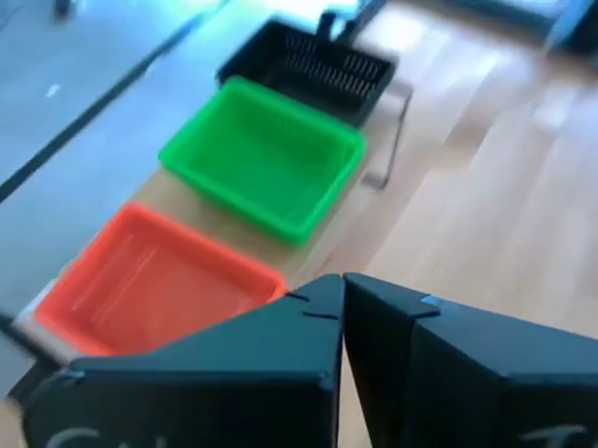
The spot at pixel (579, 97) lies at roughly 0.678 meters from the camera.
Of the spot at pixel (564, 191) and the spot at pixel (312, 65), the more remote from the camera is the spot at pixel (564, 191).
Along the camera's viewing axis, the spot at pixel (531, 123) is 0.651 meters out.
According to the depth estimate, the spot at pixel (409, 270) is 0.533 meters from the camera.
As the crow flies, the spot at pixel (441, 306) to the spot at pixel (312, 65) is 0.439 meters.
